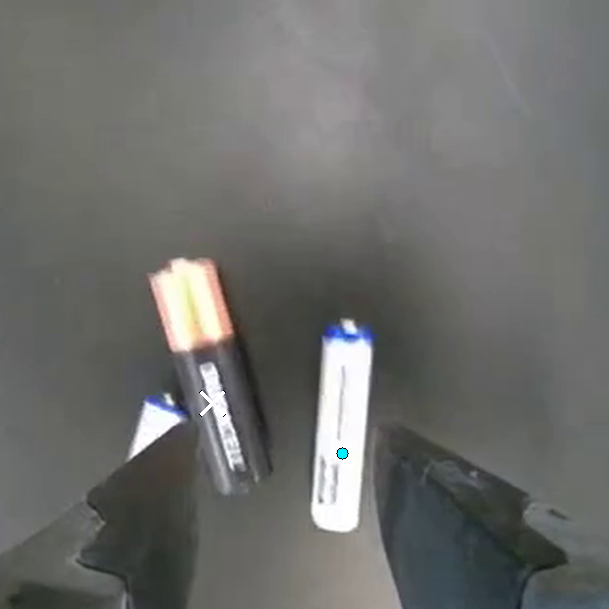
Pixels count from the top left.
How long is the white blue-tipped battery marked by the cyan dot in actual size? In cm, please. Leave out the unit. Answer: 5
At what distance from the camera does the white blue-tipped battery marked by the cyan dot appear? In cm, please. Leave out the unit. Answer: 13
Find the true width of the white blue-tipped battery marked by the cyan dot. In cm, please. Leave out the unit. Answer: 1
